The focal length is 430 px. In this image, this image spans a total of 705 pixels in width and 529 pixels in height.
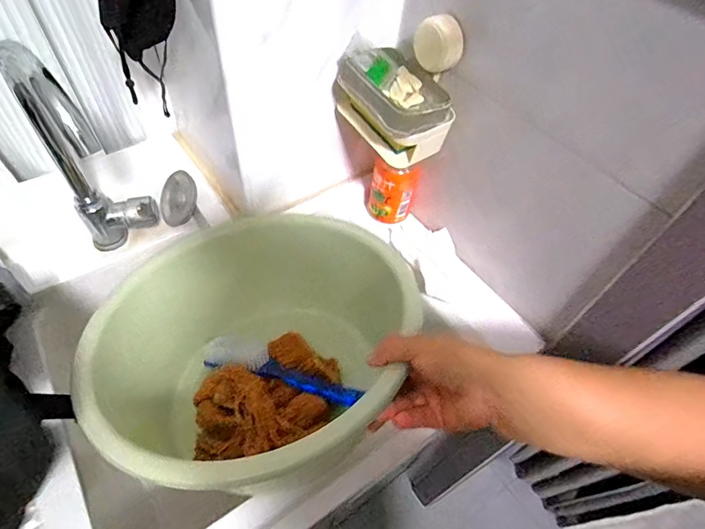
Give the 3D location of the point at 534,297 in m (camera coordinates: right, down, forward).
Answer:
(0.236, 0.042, 0.572)

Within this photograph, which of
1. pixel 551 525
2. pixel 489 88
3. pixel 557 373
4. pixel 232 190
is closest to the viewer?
pixel 557 373

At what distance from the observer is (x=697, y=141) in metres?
0.392

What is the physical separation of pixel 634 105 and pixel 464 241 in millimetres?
261

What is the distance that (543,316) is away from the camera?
1.882ft

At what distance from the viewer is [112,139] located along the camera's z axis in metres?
0.717

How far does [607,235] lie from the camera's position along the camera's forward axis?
17.54 inches

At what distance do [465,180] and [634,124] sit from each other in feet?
0.629

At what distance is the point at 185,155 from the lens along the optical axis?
2.281 feet

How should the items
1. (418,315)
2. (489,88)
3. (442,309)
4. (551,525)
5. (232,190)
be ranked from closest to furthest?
(418,315) < (489,88) < (442,309) < (232,190) < (551,525)

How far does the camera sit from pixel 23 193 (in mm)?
627

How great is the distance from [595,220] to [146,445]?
520 millimetres

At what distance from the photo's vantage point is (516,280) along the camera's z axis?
0.584 meters

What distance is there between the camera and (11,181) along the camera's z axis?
623 mm

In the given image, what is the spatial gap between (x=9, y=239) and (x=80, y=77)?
26.1cm

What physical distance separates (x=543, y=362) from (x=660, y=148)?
0.253 m

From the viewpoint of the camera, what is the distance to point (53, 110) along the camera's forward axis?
352 mm

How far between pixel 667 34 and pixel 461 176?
0.841 ft

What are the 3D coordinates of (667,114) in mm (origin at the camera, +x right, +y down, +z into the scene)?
(276, -132, 391)

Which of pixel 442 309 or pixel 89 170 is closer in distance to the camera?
pixel 442 309

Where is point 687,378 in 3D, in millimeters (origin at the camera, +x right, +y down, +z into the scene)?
(239, 82, 319)

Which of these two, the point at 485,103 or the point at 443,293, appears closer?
the point at 485,103
